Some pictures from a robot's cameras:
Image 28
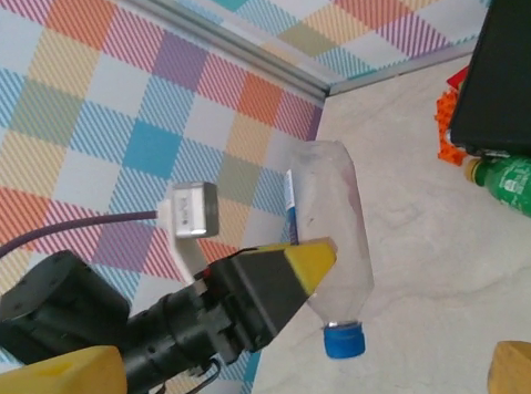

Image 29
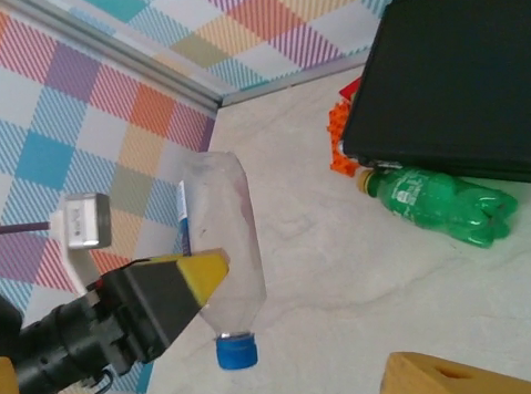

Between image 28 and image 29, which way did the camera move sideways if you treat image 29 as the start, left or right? Left
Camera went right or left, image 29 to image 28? Left
